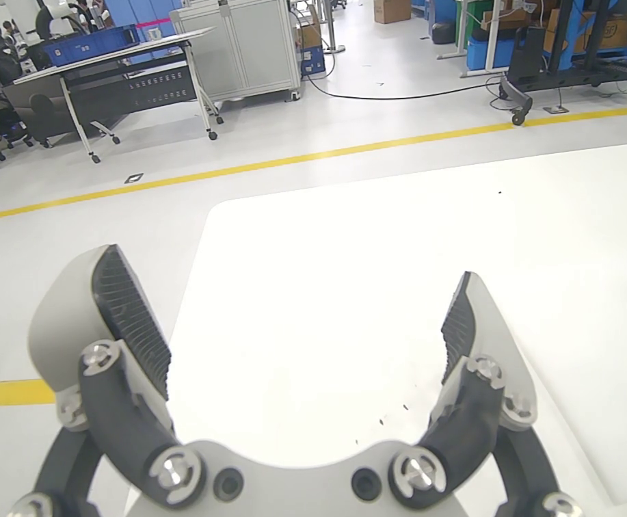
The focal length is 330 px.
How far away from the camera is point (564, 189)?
1.385ft

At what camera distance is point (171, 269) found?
1436 mm

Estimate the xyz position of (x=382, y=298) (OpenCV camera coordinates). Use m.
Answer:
(0.072, 0.042, 0.343)

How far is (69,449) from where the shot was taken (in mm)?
72

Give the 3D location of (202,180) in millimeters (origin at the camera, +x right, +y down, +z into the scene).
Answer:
(-671, -472, 1945)

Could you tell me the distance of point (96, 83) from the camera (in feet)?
7.327

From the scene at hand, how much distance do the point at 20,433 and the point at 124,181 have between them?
1.586 m

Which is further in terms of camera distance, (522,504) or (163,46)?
(163,46)

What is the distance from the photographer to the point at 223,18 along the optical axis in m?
2.405

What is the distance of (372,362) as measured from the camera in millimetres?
296

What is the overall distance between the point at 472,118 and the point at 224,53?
194.3 cm

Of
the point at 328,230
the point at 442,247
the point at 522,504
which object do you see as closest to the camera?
the point at 522,504

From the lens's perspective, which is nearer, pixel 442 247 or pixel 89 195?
pixel 442 247

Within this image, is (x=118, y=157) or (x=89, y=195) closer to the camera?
(x=89, y=195)

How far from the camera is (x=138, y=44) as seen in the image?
6.845 feet

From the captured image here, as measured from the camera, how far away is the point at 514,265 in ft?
1.139

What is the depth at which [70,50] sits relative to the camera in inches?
77.82

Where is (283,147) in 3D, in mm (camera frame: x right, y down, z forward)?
(-200, -739, 2168)

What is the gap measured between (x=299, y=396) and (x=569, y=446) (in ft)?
0.677

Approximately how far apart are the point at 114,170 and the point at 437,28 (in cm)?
371.3

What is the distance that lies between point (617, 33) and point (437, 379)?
11.196 feet

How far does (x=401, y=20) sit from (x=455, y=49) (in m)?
2.274

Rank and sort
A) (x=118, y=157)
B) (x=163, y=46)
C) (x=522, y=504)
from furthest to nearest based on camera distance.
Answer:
1. (x=118, y=157)
2. (x=163, y=46)
3. (x=522, y=504)
